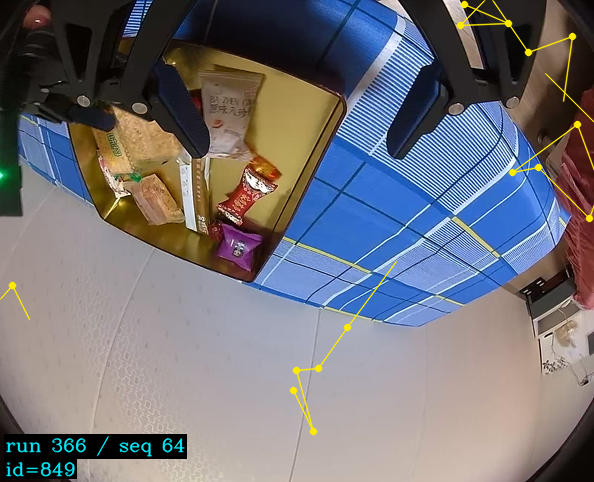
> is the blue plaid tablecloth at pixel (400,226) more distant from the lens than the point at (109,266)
No.
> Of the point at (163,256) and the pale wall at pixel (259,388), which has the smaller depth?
pale wall at pixel (259,388)
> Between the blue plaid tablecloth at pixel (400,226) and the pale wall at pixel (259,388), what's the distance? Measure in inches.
14.9
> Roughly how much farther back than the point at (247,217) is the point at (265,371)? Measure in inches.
3.3
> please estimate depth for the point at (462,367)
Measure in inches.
20.8
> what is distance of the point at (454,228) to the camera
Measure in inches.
9.3
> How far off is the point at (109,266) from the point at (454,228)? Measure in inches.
23.7
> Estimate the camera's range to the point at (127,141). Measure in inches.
7.1
